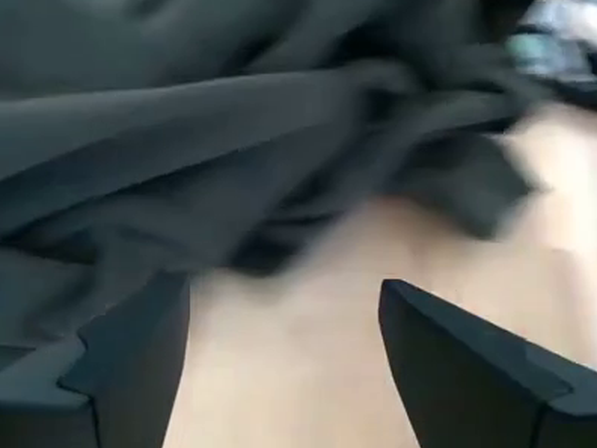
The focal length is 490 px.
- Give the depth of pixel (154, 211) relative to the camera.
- 213 mm
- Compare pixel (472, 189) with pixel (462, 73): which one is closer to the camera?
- pixel (462, 73)
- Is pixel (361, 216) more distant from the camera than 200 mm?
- yes
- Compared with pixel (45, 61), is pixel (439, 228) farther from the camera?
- yes
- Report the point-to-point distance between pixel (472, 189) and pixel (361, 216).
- 81 mm
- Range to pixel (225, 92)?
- 201 mm
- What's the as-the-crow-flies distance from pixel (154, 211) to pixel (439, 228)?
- 213 mm
